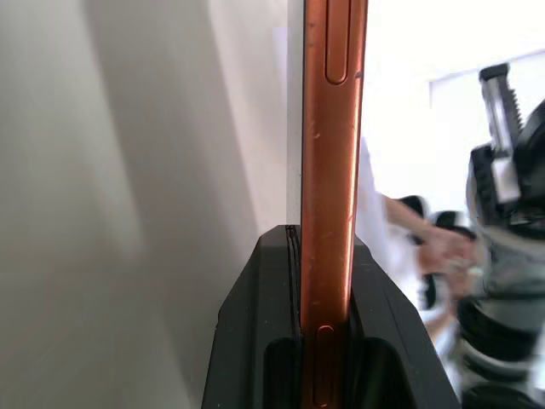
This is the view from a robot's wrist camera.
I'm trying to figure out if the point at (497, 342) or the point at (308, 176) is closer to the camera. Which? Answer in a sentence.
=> Depth-wise, of the point at (497, 342) and the point at (308, 176), the nearer is the point at (308, 176).
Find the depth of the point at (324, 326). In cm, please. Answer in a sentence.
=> Looking through the camera, the point at (324, 326) is about 6.3cm away.
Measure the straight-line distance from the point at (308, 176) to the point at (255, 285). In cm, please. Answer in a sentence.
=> Measured in 3D, the distance from the point at (308, 176) to the point at (255, 285) is 2.5cm.
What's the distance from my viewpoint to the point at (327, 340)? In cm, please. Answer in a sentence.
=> The depth of the point at (327, 340) is 6.3cm.
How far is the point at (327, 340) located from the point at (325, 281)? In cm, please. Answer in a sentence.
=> A straight line from the point at (327, 340) to the point at (325, 281) would be 1.2cm long.
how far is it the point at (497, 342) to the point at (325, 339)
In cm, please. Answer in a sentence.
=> The point at (325, 339) lies at a distance from the point at (497, 342) of about 25.0cm.
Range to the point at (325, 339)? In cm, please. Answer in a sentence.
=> From the lens, the point at (325, 339) is about 6.3cm away.
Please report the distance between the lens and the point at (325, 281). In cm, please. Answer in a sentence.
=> The depth of the point at (325, 281) is 6.1cm.
